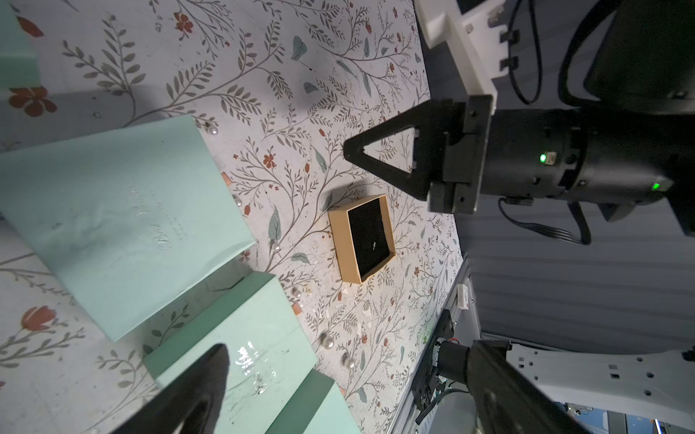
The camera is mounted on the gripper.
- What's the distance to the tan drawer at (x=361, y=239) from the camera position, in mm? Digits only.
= 313
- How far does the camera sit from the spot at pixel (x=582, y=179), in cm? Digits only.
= 14.1
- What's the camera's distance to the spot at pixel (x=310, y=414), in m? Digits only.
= 0.220
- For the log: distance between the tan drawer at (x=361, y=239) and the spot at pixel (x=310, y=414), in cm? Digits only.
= 17.6
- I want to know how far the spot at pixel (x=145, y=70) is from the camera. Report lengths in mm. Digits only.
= 169
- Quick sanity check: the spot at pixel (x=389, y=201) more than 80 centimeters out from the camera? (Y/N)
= N
